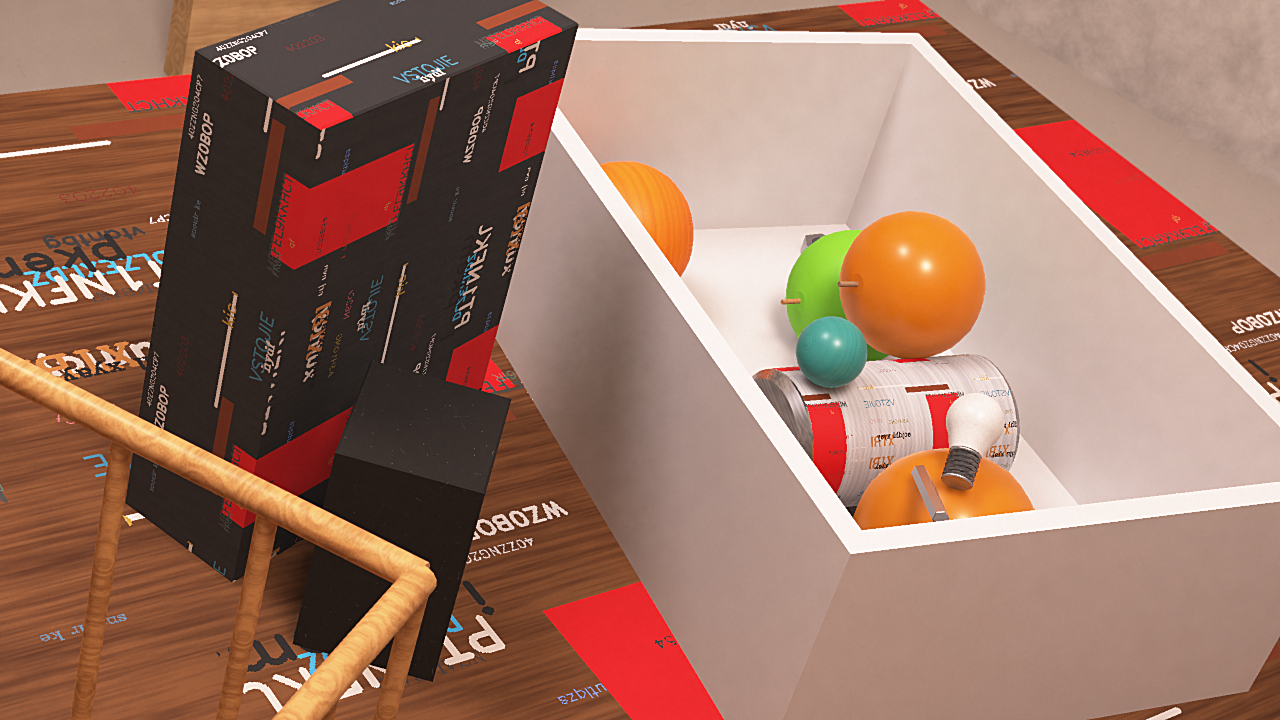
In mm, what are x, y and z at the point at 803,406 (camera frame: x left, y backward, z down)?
(-72, -960, 21)

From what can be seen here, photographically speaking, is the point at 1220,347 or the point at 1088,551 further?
the point at 1220,347

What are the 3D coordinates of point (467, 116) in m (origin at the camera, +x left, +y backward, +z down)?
(0.066, -0.834, -0.093)

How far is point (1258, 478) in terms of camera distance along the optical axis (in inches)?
37.68

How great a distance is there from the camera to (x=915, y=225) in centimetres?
100.3

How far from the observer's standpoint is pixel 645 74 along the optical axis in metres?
1.101

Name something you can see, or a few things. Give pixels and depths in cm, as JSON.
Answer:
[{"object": "ball", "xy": [831, 352], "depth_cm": 95.1}, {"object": "box", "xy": [406, 499], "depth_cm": 81.0}]

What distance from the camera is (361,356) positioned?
0.865m

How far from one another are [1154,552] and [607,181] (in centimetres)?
28.6

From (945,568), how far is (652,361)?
0.165m

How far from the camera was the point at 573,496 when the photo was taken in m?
0.976

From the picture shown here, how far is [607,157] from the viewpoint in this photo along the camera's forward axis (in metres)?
1.125

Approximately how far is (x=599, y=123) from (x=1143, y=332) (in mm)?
292

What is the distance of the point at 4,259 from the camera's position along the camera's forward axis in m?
1.010

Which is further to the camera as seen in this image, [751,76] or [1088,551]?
[751,76]

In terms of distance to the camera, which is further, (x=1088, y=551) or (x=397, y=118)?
(x=1088, y=551)

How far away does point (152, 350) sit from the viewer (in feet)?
2.793

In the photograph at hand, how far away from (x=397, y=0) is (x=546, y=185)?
17.3 centimetres
